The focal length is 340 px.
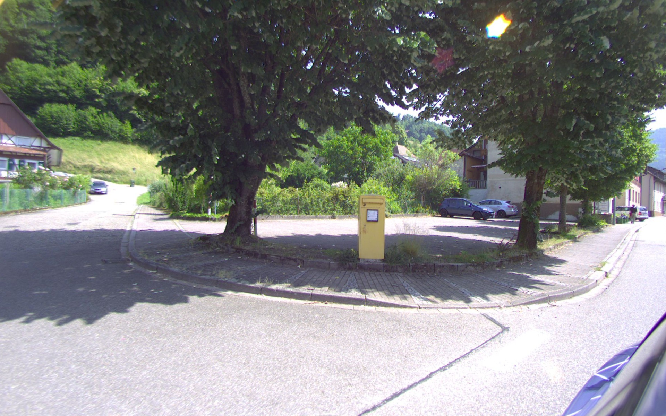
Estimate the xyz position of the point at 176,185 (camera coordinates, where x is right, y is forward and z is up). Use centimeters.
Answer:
(-770, 1737, 88)

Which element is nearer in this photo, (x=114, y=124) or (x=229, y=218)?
(x=229, y=218)

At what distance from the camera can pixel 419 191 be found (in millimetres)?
27111

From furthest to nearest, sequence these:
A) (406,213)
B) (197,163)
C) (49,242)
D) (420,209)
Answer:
(420,209)
(406,213)
(49,242)
(197,163)

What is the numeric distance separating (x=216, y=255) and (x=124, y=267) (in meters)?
1.69

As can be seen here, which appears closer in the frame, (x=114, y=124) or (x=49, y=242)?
(x=49, y=242)

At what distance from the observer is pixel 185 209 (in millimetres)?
17699

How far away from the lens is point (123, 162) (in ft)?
206

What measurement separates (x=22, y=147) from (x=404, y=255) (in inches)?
1749

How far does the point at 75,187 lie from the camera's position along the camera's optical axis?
82.2 feet

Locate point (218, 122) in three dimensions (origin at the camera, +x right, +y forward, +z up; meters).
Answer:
(-2.52, 7.92, 1.82)

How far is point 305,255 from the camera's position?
6.99 metres

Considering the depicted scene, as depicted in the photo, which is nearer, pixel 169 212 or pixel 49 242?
pixel 49 242

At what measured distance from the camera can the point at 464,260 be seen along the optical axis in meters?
7.06

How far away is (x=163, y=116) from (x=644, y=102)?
12.3m

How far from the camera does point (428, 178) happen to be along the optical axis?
2707cm

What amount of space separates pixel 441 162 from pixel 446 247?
55.5 feet

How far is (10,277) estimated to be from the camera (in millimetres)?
5493

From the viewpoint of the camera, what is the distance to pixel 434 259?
23.6 feet

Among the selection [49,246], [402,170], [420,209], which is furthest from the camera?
[402,170]

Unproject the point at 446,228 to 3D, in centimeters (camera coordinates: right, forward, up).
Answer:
(529, 1549, -108)

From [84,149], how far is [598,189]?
75391mm

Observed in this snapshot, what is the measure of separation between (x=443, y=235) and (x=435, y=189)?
15.5 m
